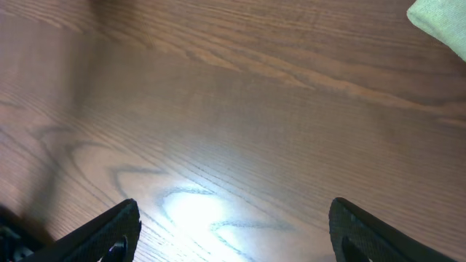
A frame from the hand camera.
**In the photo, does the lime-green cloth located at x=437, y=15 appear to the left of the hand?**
No

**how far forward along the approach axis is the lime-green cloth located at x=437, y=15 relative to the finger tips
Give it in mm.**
Roughly 221 mm

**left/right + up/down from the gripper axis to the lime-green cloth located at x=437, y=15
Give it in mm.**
Right 230 mm and up 78 mm

